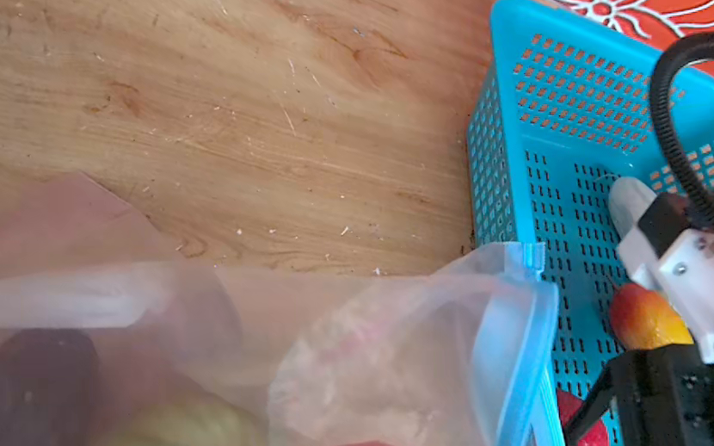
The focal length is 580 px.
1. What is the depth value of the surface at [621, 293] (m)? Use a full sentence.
The image puts the surface at [621, 293] at a depth of 0.42 meters.
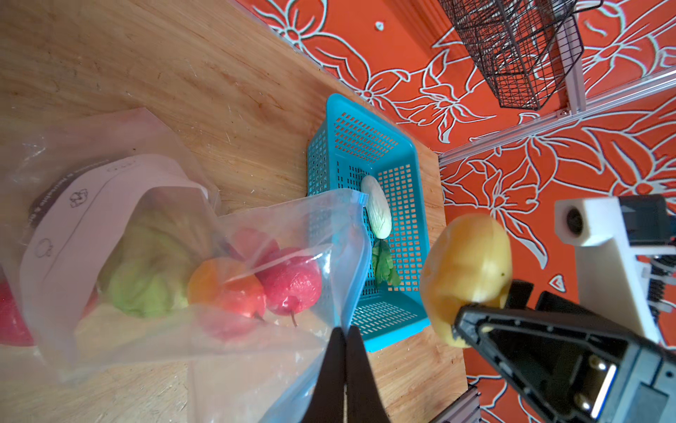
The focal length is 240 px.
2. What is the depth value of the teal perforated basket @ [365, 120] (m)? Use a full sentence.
The image puts the teal perforated basket @ [365, 120] at a depth of 0.43 meters.
